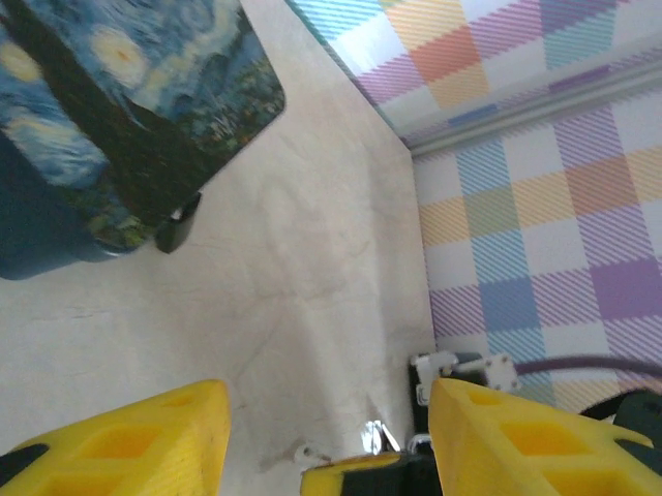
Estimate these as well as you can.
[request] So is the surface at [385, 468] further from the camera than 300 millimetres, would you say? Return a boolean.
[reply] False
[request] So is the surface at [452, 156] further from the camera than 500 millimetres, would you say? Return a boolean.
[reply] True
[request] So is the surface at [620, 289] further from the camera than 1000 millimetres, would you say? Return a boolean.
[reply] False
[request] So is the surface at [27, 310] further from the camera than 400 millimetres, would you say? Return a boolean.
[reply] False
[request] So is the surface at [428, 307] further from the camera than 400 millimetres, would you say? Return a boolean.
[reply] True
